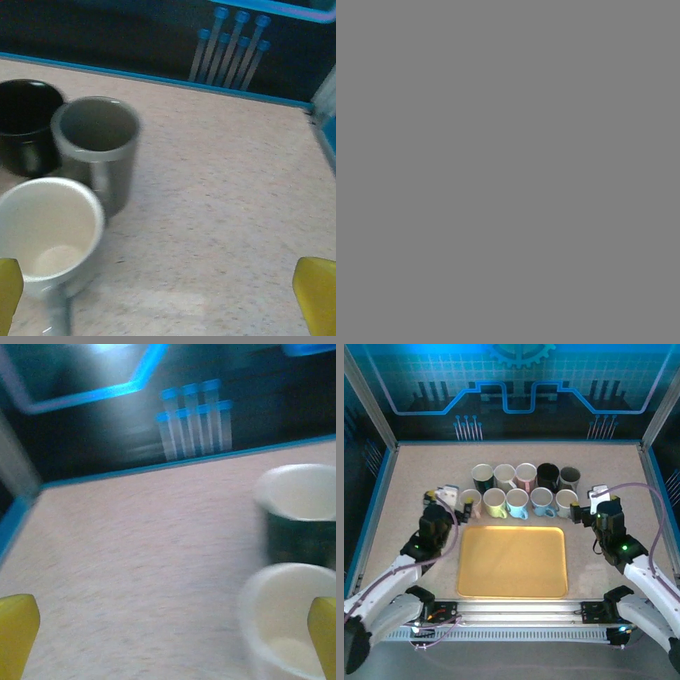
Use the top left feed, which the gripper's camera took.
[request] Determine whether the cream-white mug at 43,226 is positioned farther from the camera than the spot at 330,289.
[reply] yes
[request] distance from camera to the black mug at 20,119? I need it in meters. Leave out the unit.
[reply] 0.298
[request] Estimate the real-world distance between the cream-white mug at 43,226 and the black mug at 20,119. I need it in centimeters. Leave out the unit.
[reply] 12.9
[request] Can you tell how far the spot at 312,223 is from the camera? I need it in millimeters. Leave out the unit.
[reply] 368
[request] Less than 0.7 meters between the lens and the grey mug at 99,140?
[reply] yes
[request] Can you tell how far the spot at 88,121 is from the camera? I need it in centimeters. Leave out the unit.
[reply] 27.8
